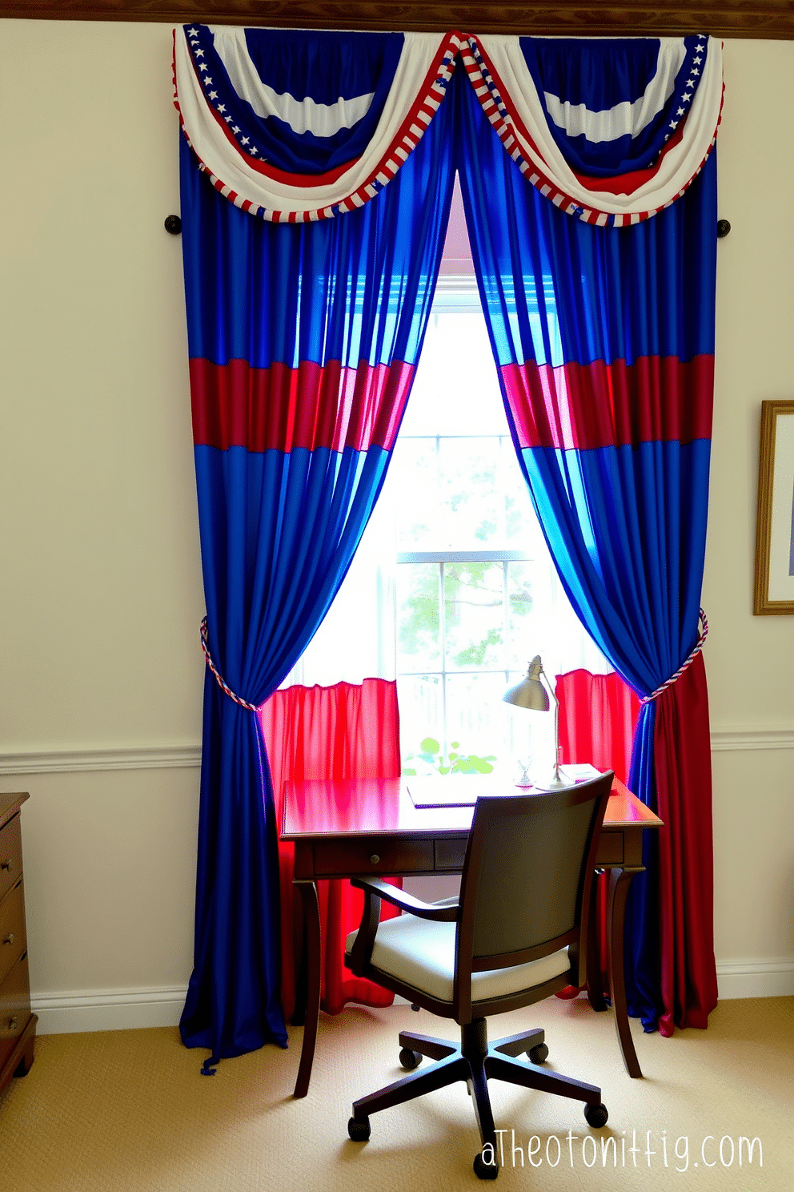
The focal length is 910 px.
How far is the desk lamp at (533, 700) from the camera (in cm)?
262.9
